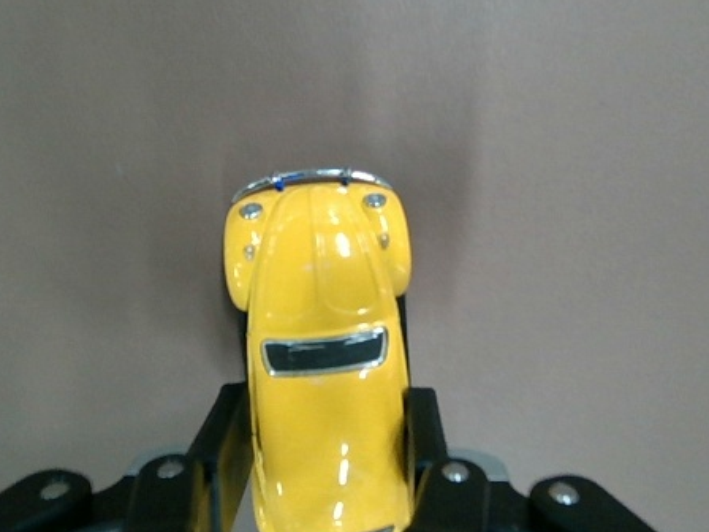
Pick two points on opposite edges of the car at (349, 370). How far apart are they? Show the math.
Real size ≈ 3.8 cm
Edge pixels: (248, 371), (408, 370)
Apparent size = √((408 − 248)² + (371 − 370)²) = 160 px
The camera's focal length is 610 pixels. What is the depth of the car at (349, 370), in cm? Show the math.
Depth = focal length × real size / apparent size = 610 × 3.8 / 160 = 14.5 cm
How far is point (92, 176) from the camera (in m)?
0.159
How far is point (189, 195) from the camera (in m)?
0.162
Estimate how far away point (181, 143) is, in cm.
16.0
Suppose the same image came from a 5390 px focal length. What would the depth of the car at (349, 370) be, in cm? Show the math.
Depth = focal length × real size / apparent size = 5390 × 3.8 / 160 = 128.0 cm
